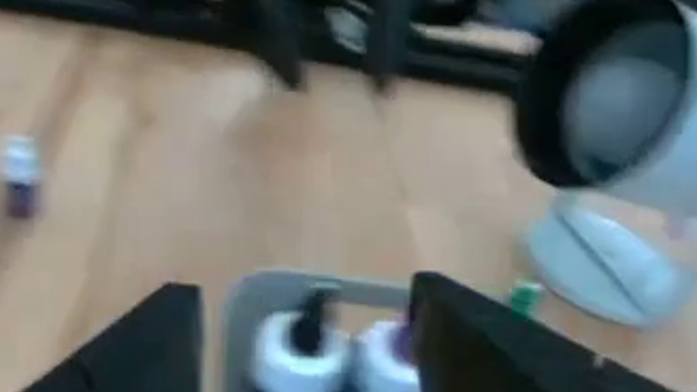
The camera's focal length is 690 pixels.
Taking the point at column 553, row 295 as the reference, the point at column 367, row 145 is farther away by 9.0 cm.
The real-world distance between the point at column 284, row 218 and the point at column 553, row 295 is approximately 17.2 cm.
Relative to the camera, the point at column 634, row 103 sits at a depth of 38.8 cm.
